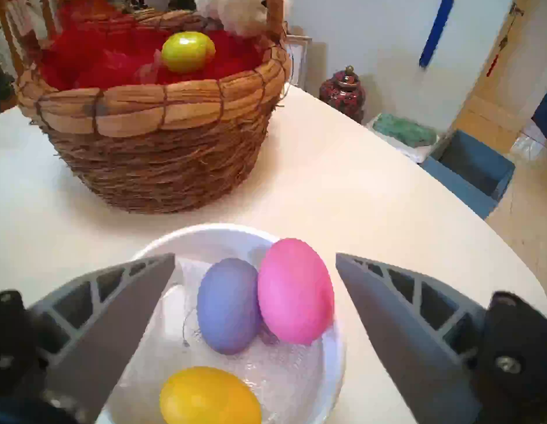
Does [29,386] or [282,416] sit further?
[282,416]

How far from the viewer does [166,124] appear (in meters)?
0.17

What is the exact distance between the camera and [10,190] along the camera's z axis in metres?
0.25

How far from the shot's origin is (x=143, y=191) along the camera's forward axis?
0.22 meters

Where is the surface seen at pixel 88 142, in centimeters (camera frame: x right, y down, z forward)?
(-12.4, -4.5, 17.2)

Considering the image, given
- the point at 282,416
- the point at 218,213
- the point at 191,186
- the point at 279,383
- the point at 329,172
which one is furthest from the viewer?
the point at 329,172

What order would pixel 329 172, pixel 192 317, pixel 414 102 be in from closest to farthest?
pixel 192 317
pixel 329 172
pixel 414 102

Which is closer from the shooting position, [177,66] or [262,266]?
[262,266]

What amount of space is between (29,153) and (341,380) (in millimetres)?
385

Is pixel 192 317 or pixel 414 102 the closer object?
pixel 192 317

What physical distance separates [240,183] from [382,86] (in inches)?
51.60

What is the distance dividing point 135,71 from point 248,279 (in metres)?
0.25

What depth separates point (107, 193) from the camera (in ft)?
0.74

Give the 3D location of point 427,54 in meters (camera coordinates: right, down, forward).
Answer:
(0.679, -0.668, 1.111)

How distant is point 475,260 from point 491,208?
99.7 cm

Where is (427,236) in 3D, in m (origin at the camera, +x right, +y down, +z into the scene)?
(0.150, 0.026, 0.275)

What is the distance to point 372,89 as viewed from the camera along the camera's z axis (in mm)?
1350

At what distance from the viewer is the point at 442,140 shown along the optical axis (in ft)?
3.99

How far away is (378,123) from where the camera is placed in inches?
48.44

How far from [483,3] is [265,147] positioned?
1208mm

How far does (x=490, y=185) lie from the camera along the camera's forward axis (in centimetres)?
127.2

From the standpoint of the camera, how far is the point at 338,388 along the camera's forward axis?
141 millimetres

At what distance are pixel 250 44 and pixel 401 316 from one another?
0.27 metres
